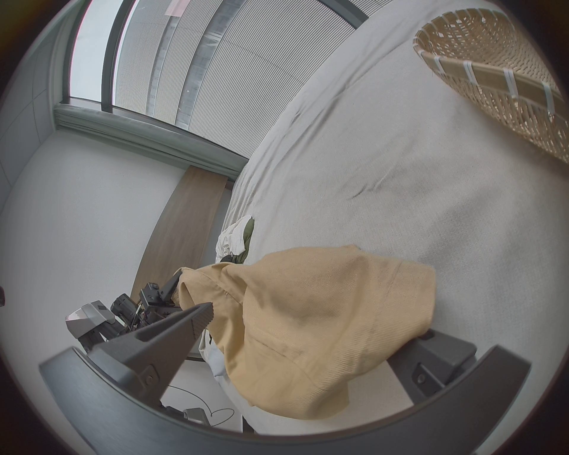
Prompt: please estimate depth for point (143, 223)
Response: roughly 879 millimetres

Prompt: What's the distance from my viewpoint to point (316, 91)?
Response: roughly 465 millimetres

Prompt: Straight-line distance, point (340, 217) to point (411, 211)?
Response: roughly 98 millimetres

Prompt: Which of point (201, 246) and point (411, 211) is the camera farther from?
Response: point (201, 246)

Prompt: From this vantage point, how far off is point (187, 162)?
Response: roughly 1190 millimetres

